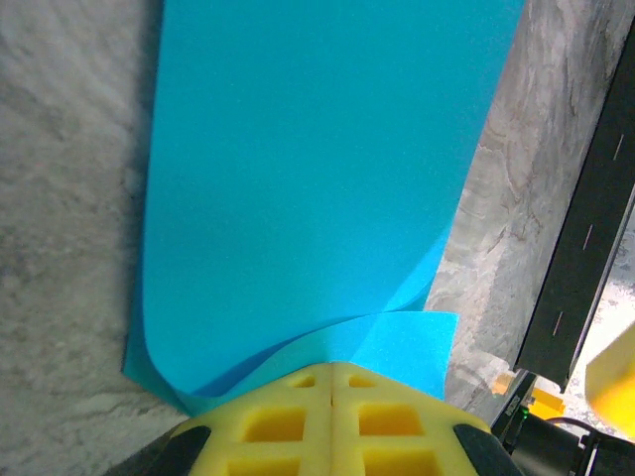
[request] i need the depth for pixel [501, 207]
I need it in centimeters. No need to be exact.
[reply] roughly 18 centimeters
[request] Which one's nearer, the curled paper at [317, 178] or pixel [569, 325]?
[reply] the curled paper at [317, 178]
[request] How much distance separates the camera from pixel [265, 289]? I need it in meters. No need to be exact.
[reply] roughly 0.07 meters
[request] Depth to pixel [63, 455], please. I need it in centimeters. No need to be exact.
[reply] roughly 5 centimeters
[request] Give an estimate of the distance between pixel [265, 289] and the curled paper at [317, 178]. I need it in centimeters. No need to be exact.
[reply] roughly 2 centimeters
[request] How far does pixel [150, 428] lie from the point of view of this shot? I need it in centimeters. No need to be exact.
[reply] roughly 6 centimeters
